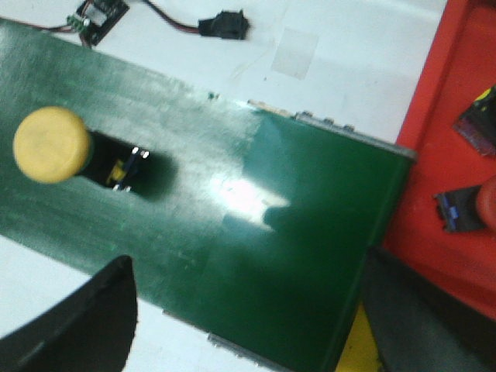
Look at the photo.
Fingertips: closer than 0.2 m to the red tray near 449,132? No.
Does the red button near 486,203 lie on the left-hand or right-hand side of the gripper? Looks like right.
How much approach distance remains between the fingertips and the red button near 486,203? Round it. Estimated 10 cm.
